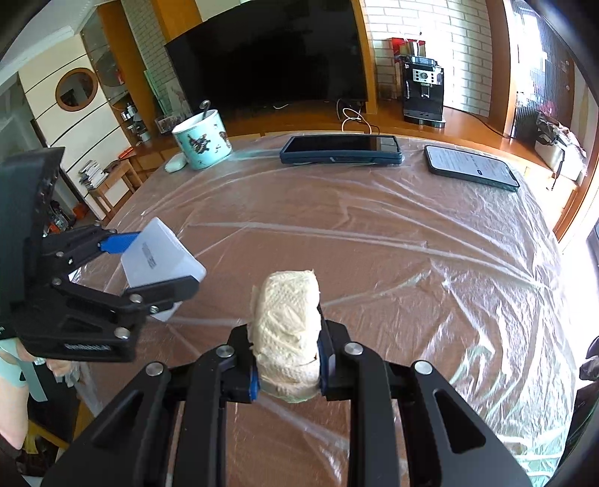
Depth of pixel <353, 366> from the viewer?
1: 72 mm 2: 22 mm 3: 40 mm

1

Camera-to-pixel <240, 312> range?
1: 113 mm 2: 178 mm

2

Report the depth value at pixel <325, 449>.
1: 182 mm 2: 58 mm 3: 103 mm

3

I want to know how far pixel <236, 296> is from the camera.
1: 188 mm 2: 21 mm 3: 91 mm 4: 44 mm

1

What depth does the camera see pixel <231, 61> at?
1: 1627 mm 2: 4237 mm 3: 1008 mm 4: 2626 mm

3

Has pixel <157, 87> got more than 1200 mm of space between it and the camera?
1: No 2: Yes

2

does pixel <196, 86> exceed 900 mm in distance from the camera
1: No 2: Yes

2

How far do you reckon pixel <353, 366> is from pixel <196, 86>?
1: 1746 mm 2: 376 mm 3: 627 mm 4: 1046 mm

1

